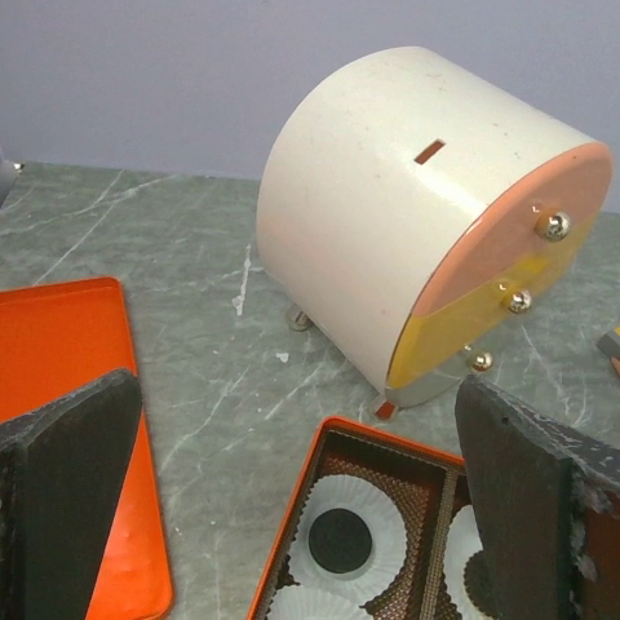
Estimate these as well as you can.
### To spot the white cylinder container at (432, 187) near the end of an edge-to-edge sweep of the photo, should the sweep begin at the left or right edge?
left

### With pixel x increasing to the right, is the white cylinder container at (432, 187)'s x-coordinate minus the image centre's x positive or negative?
positive

